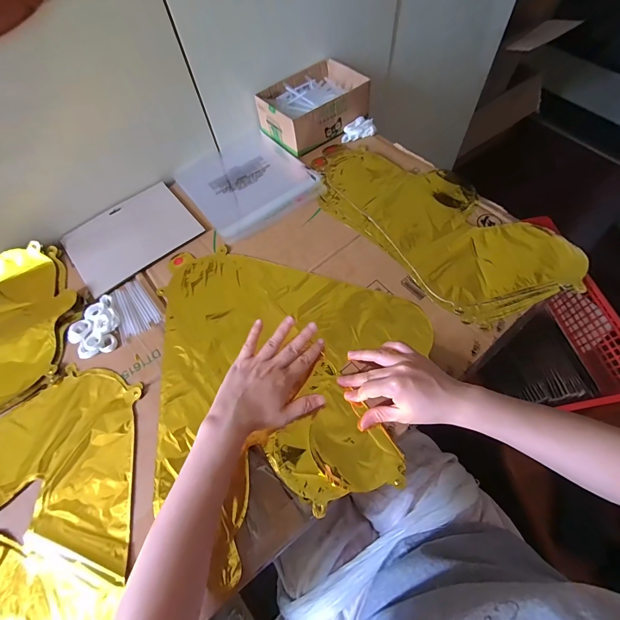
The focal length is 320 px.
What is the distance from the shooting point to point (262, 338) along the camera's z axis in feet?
1.436

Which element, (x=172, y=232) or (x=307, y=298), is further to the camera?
(x=172, y=232)

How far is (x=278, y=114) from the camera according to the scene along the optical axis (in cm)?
58.0

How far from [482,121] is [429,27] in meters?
0.612

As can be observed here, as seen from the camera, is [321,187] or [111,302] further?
[321,187]

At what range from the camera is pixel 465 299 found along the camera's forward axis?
1.475ft

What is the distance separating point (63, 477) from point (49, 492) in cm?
1.9

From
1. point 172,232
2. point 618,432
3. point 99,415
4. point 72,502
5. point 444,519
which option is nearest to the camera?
point 618,432

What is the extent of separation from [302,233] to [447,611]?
1.571 ft

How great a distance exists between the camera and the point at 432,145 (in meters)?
1.412

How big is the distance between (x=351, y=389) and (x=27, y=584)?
39.8cm

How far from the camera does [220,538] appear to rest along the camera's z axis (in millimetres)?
343

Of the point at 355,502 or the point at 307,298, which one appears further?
the point at 355,502

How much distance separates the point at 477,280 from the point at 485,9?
109.9cm

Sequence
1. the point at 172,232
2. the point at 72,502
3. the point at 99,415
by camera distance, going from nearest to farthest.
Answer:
the point at 72,502 < the point at 99,415 < the point at 172,232

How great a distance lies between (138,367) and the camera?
44.0cm

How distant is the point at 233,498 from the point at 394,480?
0.179 metres

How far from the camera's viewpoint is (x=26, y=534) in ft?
1.170

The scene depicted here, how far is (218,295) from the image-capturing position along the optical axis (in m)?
0.480

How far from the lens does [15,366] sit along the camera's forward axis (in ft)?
1.441

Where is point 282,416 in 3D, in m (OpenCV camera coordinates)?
(-0.032, 0.120, 0.363)

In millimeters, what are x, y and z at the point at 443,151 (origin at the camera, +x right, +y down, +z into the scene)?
(581, -691, 1406)

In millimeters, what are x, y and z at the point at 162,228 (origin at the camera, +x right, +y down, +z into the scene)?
(-253, -141, 554)
